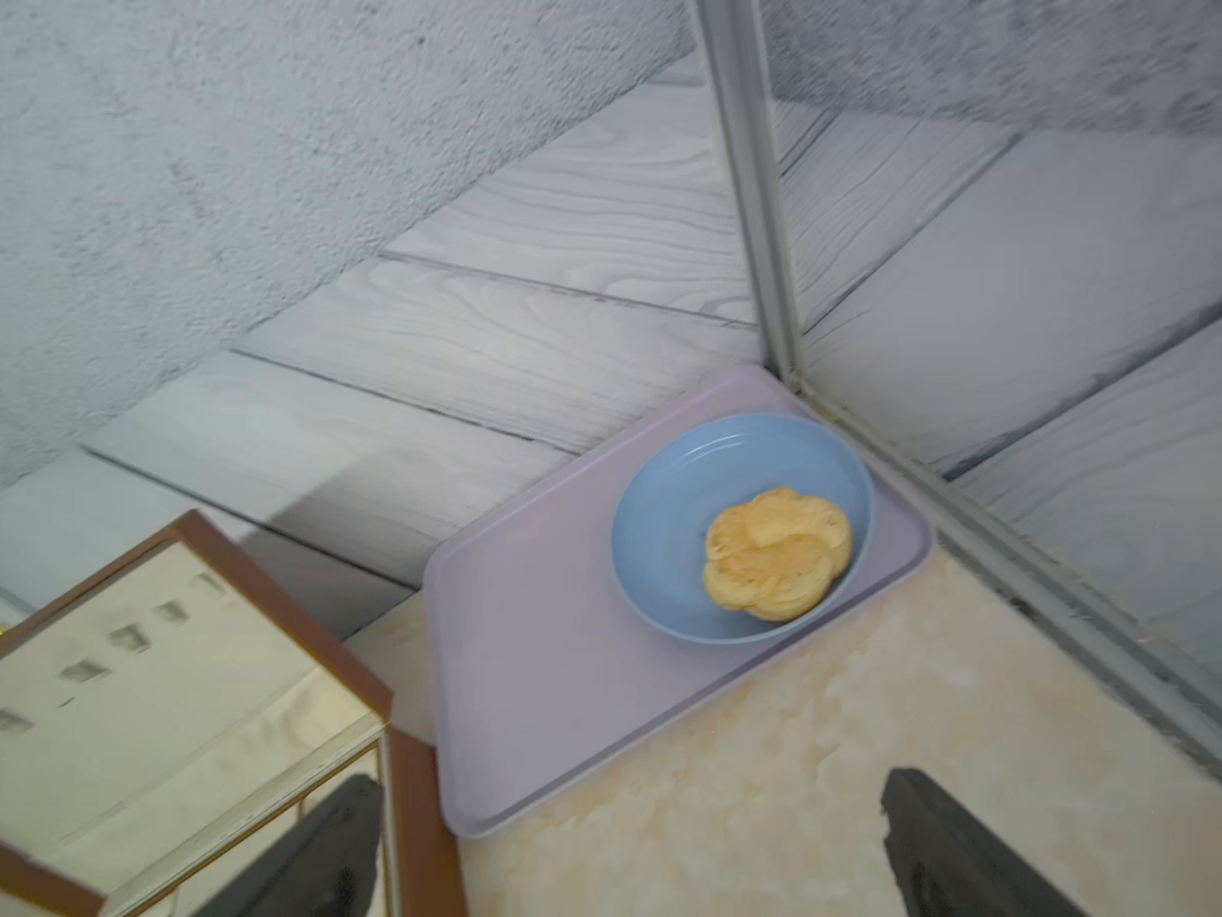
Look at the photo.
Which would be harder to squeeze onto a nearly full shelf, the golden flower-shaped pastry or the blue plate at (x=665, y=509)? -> The blue plate
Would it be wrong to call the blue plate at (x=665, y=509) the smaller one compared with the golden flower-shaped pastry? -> Yes
